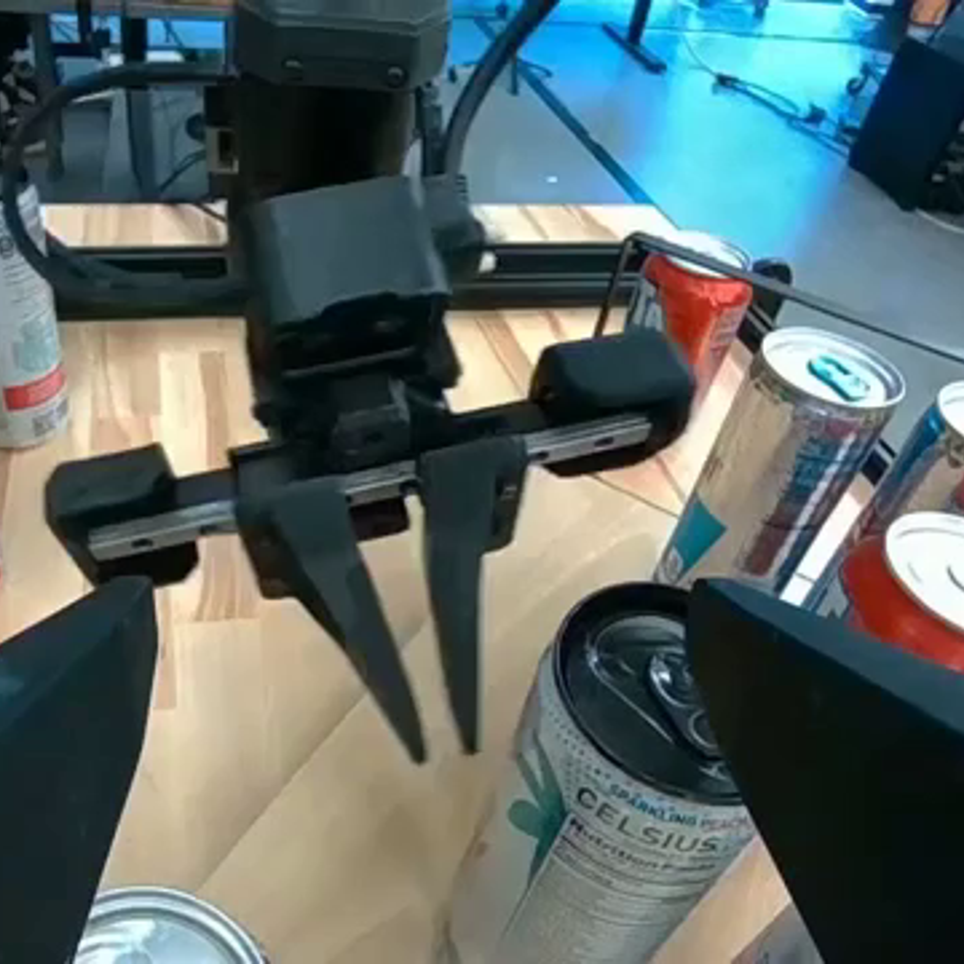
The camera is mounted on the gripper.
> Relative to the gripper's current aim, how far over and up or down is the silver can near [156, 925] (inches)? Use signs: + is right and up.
-2.0, -3.3
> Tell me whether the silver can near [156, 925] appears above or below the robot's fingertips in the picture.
below
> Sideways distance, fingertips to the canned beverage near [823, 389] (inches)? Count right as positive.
6.1
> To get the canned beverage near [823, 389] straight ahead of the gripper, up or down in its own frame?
down
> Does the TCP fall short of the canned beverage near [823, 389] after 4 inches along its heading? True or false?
true
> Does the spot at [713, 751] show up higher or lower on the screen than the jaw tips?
lower
